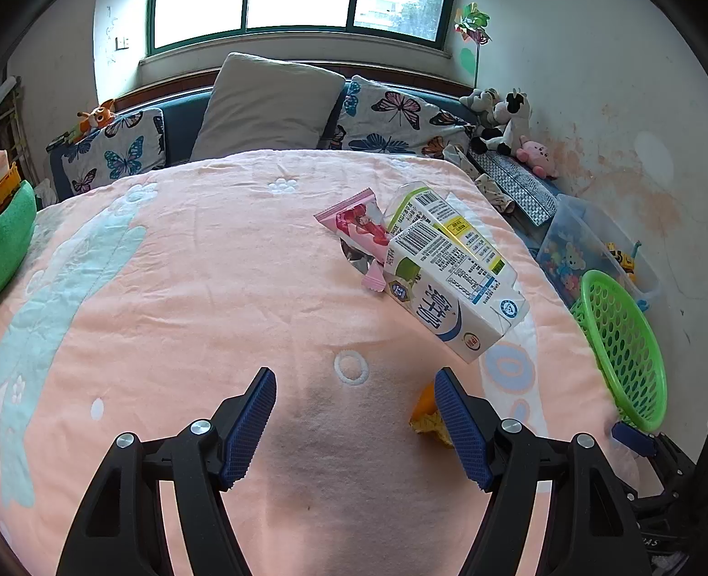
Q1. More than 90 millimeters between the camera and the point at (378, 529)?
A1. yes

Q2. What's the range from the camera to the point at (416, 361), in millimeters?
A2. around 215 millimeters

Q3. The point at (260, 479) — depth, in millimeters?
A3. around 142 millimeters

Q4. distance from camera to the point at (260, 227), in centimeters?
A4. around 30.3 centimeters

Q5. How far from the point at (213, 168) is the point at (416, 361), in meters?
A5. around 0.426 meters

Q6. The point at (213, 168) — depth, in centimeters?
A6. around 39.7 centimeters

